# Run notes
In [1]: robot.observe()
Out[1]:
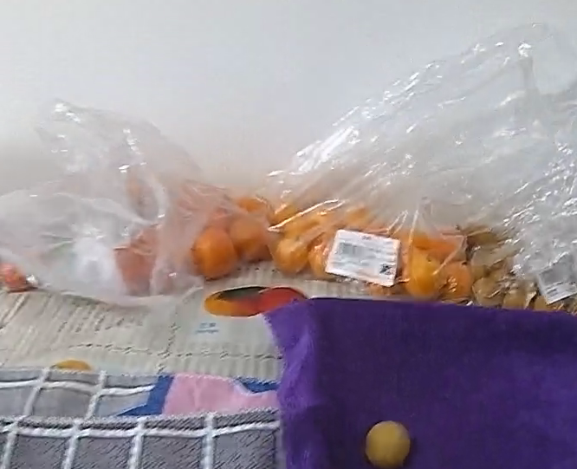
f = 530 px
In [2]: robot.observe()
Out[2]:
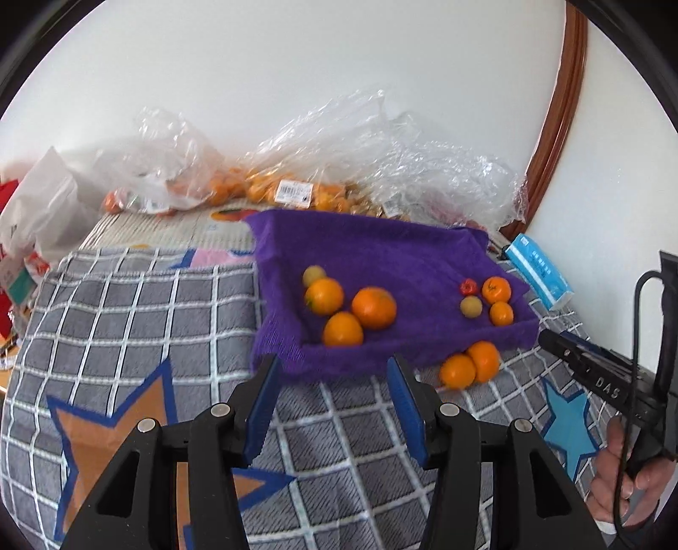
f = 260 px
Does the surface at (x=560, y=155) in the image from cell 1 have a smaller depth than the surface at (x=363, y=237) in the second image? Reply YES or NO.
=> NO
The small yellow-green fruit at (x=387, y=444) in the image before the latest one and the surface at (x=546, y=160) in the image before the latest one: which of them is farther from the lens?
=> the surface at (x=546, y=160) in the image before the latest one
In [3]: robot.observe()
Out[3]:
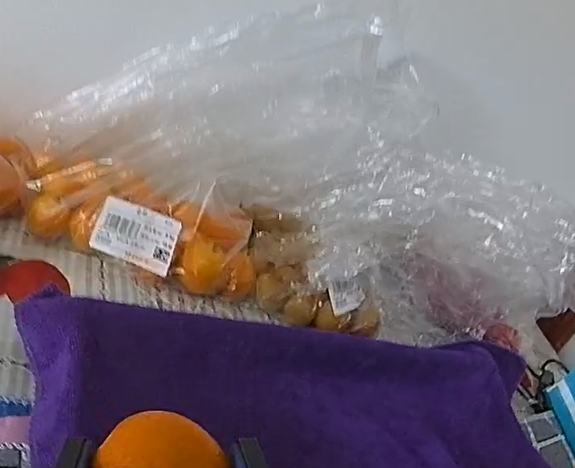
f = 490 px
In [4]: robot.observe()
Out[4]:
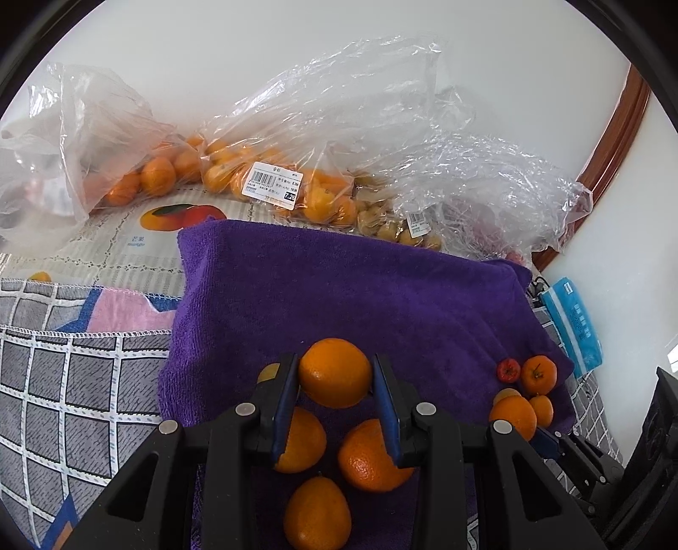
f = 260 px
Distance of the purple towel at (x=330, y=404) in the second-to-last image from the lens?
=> 29.7 centimetres
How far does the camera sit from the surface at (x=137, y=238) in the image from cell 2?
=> 25.4 centimetres
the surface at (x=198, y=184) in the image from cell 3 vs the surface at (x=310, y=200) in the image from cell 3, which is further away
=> the surface at (x=310, y=200) in the image from cell 3
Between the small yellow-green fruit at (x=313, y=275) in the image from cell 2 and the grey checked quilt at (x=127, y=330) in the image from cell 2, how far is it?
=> 18.2 centimetres
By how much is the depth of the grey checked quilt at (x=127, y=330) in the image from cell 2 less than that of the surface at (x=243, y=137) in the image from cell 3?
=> 16.7 centimetres
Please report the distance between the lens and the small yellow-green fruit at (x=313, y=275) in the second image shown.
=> 24.4 centimetres
